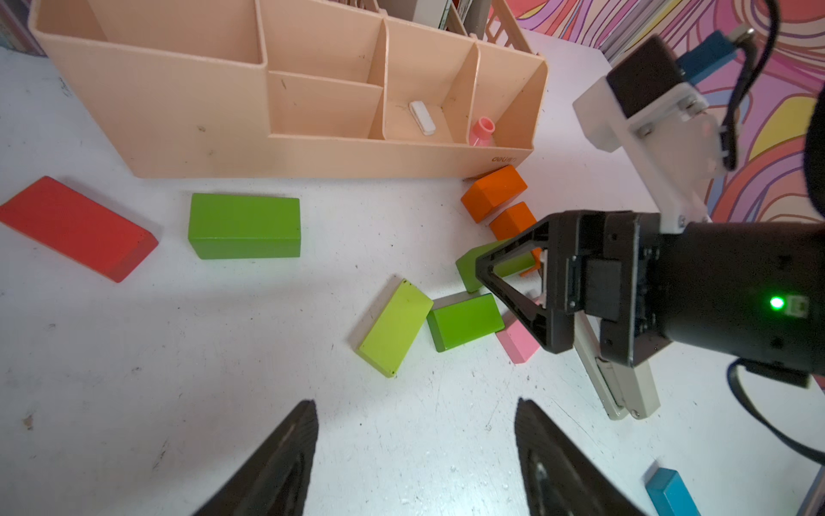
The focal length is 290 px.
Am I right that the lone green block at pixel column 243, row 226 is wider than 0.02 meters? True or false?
true
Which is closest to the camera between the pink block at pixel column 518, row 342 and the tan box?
tan box
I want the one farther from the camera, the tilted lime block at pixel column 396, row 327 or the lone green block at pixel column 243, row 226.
tilted lime block
